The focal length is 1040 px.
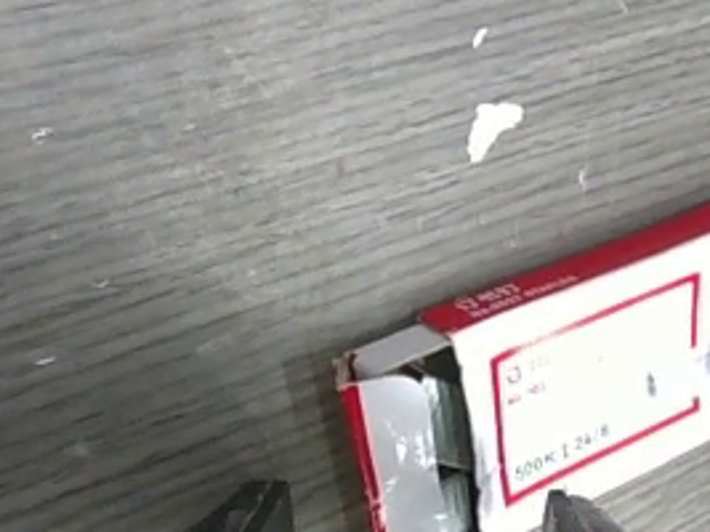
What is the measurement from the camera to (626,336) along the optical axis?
0.162 meters

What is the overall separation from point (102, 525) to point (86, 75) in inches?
2.26

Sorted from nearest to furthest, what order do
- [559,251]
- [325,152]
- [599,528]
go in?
1. [599,528]
2. [325,152]
3. [559,251]

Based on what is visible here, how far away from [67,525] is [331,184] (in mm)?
57

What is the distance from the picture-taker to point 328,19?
137 millimetres

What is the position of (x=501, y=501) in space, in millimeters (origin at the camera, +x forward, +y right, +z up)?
(157, 23, -36)

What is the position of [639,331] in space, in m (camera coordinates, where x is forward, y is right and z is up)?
(0.163, 0.045, -0.010)

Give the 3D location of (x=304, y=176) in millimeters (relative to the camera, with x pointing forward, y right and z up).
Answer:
(140, -6, 11)

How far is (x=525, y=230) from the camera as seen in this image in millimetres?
161

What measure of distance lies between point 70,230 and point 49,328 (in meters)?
0.012

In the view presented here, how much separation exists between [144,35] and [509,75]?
0.053m

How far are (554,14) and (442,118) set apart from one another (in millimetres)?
23

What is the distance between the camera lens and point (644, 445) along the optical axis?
17.0 cm

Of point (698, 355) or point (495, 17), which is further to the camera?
point (698, 355)

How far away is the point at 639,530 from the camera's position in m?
0.192

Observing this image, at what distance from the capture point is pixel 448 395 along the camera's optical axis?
0.150 m

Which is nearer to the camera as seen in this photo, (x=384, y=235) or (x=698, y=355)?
(x=384, y=235)

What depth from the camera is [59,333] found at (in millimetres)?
129

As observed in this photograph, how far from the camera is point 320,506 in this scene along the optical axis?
154 mm

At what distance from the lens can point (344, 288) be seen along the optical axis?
147mm

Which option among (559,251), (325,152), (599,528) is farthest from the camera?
(559,251)

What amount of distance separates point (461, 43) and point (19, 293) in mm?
67
